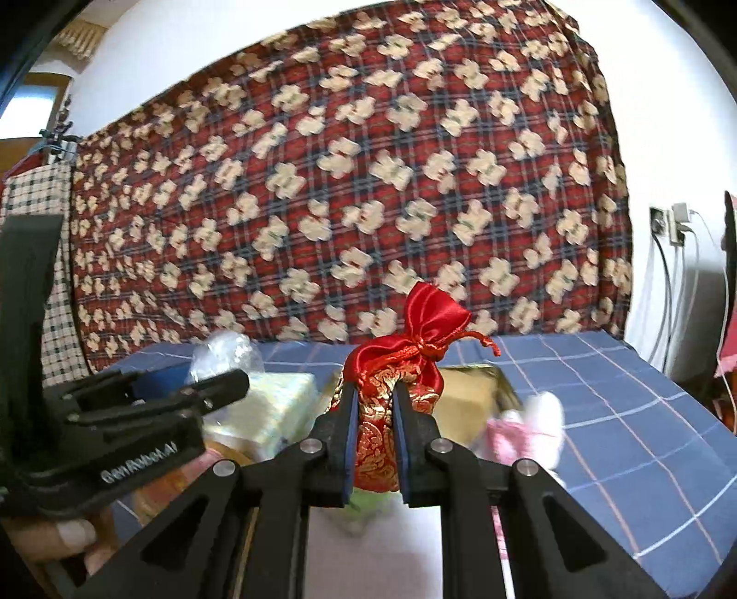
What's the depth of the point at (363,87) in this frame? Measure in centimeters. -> 41 cm.
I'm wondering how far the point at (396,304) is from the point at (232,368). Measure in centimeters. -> It's about 41 cm.
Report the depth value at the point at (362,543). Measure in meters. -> Approximately 0.15 m.
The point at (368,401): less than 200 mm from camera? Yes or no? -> Yes.
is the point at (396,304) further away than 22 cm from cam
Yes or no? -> Yes.
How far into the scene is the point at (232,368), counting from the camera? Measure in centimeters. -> Somewhere near 15 cm.
